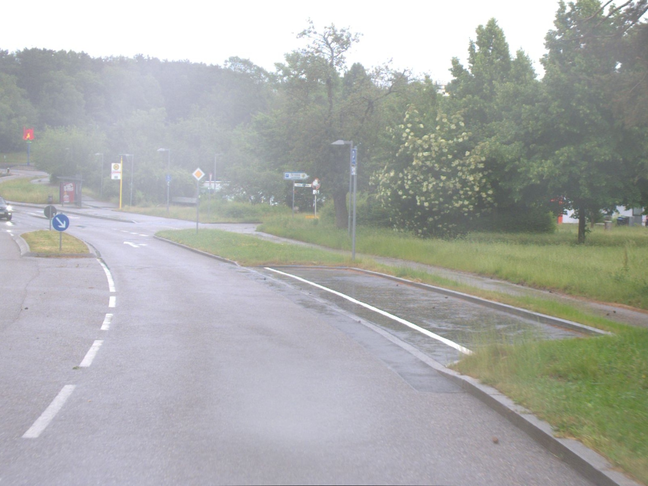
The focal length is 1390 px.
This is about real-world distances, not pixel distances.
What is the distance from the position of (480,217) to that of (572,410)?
4095 cm

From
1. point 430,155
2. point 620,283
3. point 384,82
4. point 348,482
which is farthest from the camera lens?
point 384,82

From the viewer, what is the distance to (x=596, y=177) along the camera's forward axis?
4828 cm

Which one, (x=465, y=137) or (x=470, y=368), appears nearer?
(x=470, y=368)

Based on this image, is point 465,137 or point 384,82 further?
point 384,82

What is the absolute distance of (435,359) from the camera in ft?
48.9

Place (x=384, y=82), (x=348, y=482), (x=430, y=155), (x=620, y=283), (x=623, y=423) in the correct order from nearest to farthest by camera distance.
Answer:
(x=348, y=482) → (x=623, y=423) → (x=620, y=283) → (x=430, y=155) → (x=384, y=82)

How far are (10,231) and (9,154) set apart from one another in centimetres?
255

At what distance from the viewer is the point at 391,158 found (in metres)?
50.8

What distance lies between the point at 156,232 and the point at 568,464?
58409 mm

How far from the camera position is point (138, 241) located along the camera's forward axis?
190 feet

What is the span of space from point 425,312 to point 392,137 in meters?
37.2

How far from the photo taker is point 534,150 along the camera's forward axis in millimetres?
49631

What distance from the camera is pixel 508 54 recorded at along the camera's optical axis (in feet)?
199

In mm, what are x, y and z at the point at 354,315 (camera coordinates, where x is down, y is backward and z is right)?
(1087, -20974, 463)

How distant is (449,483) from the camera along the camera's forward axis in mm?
8008

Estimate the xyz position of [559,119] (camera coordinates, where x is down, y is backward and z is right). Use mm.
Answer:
(-4398, -49575, 8440)

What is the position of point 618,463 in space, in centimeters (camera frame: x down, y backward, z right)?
(127, -805, 171)

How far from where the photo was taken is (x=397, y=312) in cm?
2169

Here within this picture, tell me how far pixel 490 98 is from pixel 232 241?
14487 millimetres

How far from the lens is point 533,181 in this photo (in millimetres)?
49215

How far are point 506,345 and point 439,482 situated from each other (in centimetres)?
550

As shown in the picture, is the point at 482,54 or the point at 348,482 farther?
the point at 482,54
